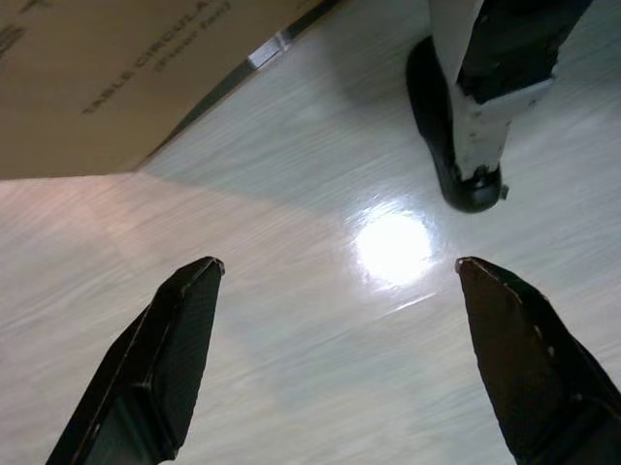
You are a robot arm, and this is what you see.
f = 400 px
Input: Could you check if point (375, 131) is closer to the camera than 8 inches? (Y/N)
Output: N
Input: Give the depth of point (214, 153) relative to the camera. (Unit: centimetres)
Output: The camera is 47 centimetres from point (214, 153).
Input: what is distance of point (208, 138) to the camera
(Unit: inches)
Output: Depth: 18 inches.
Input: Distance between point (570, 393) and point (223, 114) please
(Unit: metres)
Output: I'd say 0.45 metres.
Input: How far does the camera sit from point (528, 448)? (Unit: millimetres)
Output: It's 76 millimetres away.
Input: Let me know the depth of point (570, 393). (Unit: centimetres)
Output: 6 centimetres.
